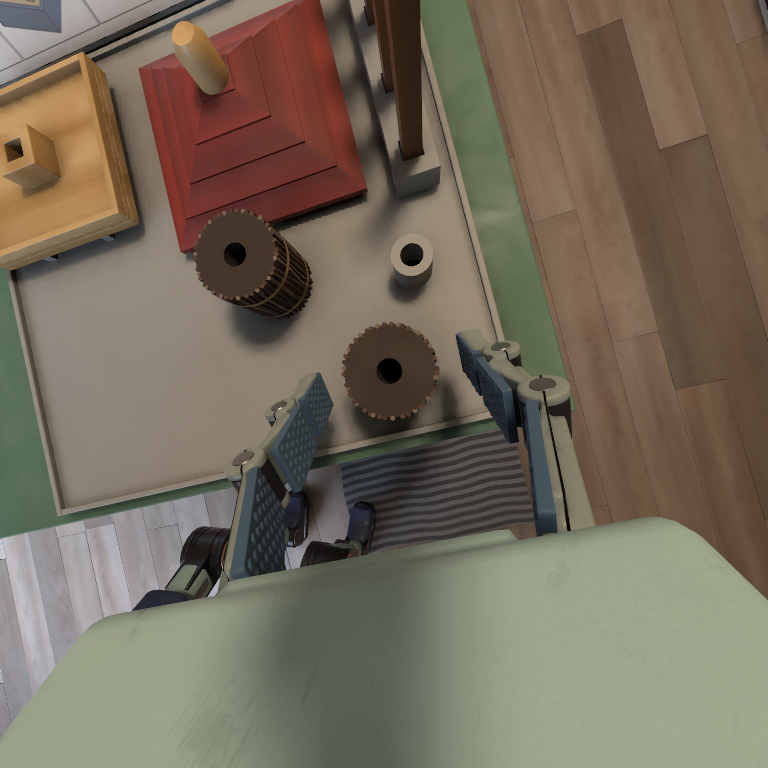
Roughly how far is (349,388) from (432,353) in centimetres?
5.2

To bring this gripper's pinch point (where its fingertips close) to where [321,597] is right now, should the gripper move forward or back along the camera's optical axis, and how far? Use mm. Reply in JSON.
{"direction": "back", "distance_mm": 127}

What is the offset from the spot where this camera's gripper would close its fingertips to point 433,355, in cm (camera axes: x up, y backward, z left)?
(1.6, -0.4, -2.4)

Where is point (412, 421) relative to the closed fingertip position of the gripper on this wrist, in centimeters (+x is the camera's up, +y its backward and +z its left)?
(-2.8, -6.4, -1.7)

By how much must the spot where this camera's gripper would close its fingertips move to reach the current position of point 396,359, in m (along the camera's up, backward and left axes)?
(0.014, -0.007, -0.003)

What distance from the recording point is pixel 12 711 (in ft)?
4.373

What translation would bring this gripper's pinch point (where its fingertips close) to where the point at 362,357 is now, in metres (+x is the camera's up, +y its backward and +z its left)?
(0.015, -0.010, 0.017)

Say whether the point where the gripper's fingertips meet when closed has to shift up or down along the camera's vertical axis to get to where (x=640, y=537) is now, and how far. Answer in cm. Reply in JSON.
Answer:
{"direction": "down", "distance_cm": 1.9}

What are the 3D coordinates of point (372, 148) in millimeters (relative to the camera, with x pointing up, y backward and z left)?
(180, -238, 9)

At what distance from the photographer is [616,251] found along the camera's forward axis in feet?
3.311

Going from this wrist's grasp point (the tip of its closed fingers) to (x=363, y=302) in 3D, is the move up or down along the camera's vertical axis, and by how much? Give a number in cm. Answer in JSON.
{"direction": "up", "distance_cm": 6.3}

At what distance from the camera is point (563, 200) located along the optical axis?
1.031m

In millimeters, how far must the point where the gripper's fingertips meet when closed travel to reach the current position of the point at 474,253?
126

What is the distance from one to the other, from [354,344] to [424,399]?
5.1cm

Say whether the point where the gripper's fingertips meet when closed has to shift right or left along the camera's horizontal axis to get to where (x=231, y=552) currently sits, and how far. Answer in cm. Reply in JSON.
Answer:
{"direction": "left", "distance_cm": 4.3}

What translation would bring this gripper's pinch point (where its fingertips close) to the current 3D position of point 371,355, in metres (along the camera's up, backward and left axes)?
(0.017, -0.009, 0.011)

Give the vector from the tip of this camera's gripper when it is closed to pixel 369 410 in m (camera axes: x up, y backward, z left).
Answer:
(-0.015, -0.009, 0.012)

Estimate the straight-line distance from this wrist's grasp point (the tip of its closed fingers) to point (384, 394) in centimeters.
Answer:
1.1

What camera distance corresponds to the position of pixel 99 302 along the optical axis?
271mm

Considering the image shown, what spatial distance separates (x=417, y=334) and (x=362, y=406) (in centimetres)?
5.2
